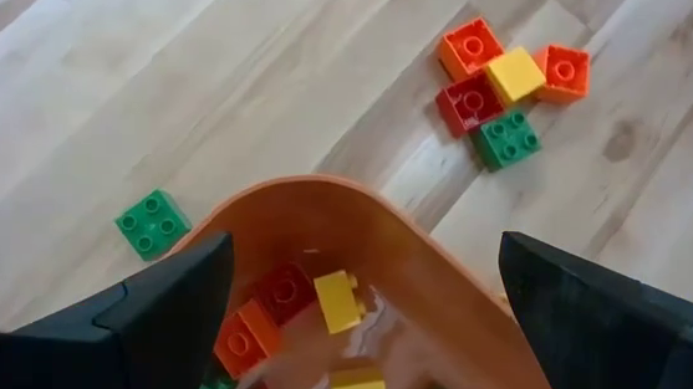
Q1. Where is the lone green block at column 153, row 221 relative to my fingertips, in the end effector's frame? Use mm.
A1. 119 mm left / 49 mm down / 122 mm forward

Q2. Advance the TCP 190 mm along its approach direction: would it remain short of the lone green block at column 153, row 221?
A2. Nope

